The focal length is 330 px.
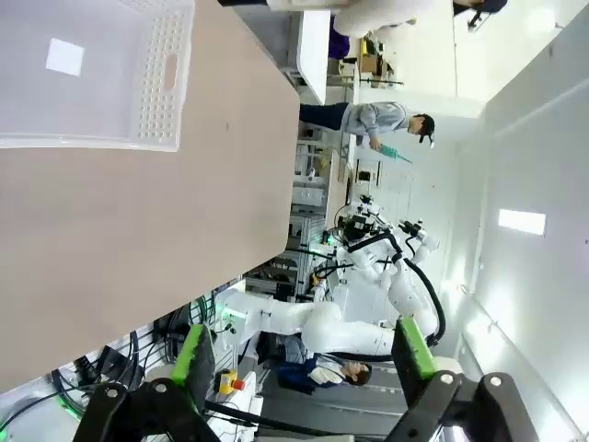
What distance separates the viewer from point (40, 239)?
0.29 meters

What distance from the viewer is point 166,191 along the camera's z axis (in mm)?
507

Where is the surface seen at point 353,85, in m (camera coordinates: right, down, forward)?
(0.749, -1.766, 3.898)

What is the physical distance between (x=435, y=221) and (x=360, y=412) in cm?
294.1

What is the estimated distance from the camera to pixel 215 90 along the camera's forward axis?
0.61m

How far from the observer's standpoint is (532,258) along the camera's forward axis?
7.470ft

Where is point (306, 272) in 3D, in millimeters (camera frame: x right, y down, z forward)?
(87, 343, 2450)

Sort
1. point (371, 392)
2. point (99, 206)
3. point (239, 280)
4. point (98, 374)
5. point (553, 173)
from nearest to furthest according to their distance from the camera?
point (99, 206), point (98, 374), point (239, 280), point (553, 173), point (371, 392)

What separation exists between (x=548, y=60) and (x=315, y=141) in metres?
2.77

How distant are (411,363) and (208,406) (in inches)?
30.35

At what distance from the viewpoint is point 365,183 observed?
3806mm

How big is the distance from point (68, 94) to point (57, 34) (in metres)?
0.07

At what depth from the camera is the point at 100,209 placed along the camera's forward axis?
373 millimetres

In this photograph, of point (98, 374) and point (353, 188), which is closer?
point (98, 374)

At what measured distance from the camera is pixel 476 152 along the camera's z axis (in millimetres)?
3871

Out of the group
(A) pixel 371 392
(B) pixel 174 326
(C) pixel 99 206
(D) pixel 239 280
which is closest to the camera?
(C) pixel 99 206

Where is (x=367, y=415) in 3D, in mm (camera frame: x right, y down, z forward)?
(771, 1994, 3053)

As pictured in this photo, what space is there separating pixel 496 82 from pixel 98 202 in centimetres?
447.1

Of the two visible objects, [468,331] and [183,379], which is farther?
[468,331]

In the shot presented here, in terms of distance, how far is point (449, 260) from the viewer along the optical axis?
4.62 m

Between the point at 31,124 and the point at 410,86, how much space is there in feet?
14.40

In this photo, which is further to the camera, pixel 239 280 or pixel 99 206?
pixel 239 280

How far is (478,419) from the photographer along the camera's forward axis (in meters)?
0.08
